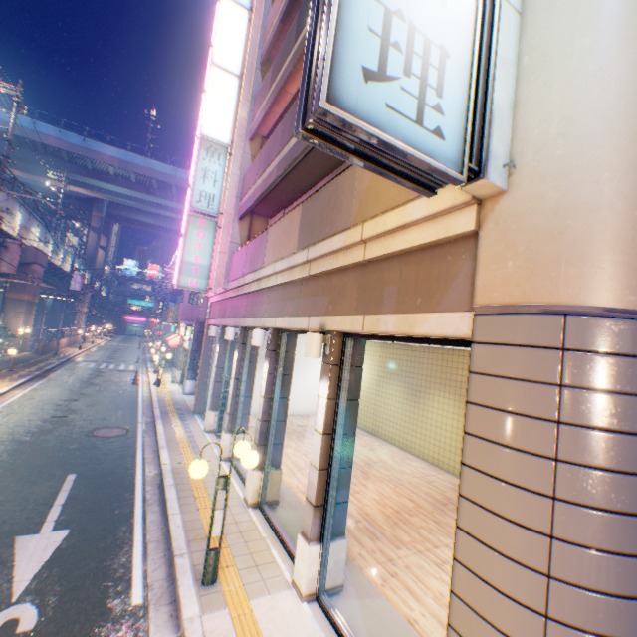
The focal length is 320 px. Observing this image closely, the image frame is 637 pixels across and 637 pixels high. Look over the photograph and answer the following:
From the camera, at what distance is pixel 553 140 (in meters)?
2.68

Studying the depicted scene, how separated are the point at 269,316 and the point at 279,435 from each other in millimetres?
2988

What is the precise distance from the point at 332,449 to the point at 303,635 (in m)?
2.41

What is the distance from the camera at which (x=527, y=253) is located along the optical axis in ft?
8.86

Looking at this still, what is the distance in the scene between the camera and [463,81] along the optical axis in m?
2.59

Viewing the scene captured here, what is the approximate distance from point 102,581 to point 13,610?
1042 mm

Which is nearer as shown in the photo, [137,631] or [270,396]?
[137,631]

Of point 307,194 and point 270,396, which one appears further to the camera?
point 307,194

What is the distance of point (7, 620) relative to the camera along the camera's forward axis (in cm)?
431

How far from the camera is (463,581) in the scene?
275 centimetres

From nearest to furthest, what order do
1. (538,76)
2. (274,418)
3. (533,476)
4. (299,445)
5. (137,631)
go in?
(533,476)
(538,76)
(137,631)
(274,418)
(299,445)

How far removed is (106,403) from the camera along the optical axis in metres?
15.7

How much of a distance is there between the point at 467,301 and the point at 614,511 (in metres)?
1.89

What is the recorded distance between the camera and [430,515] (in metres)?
8.16

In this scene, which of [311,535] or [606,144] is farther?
[311,535]

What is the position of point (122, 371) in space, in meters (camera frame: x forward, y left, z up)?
(25.80, 15.84, -4.31)

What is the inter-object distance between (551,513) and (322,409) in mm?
3373

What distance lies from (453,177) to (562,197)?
0.94 meters

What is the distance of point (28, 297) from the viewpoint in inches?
1082

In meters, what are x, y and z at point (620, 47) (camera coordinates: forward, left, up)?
(2.55, -2.42, 2.18)

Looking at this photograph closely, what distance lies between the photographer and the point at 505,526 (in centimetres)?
254

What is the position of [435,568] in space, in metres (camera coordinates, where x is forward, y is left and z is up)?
(6.12, -2.25, -4.81)

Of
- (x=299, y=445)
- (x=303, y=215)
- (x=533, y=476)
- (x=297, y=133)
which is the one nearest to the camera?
(x=297, y=133)
